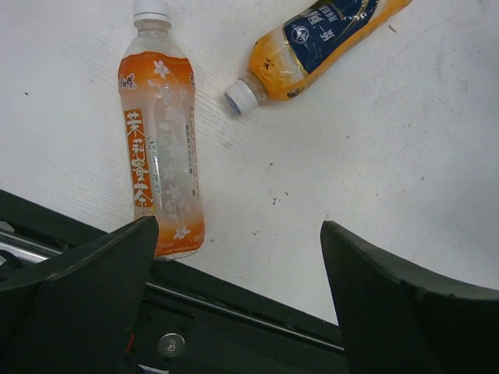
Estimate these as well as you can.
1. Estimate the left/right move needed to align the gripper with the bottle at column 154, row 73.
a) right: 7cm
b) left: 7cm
b) left: 7cm
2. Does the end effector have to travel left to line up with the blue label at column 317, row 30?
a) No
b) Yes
a) No
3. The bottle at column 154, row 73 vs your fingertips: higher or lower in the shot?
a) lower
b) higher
b) higher
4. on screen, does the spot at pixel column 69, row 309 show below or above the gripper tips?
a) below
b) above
a) below
